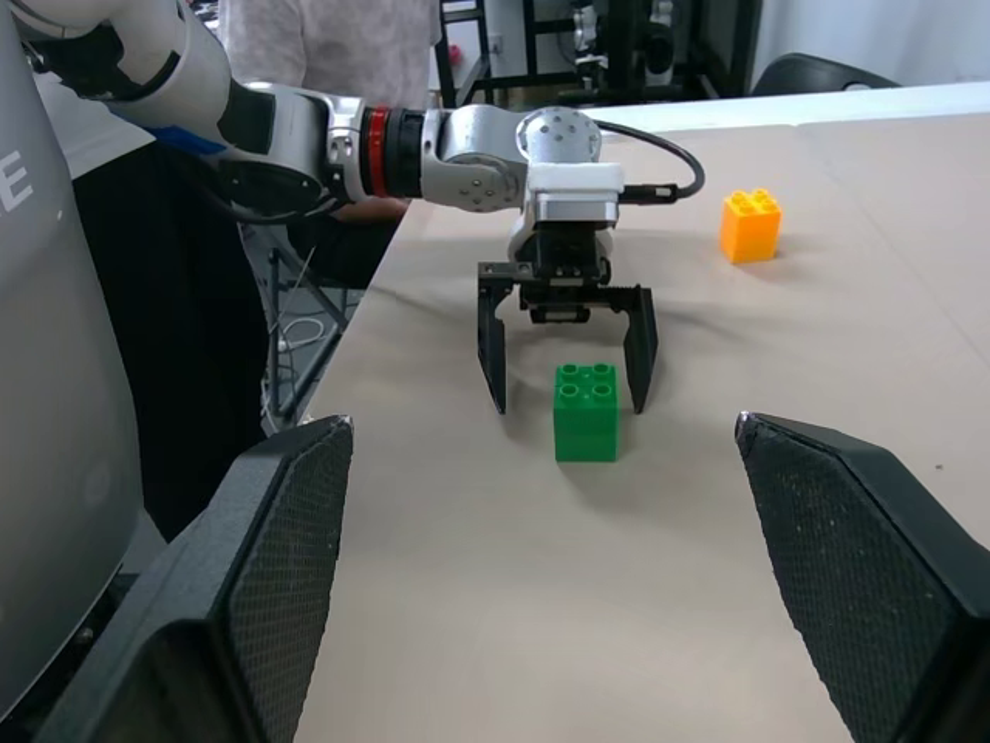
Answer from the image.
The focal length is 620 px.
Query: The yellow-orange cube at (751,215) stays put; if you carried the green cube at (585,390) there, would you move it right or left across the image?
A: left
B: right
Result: B
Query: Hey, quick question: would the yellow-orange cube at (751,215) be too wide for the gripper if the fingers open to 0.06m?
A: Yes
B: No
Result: B
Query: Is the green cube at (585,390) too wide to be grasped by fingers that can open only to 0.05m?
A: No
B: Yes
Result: A
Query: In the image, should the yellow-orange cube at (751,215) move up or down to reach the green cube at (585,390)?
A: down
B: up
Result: A
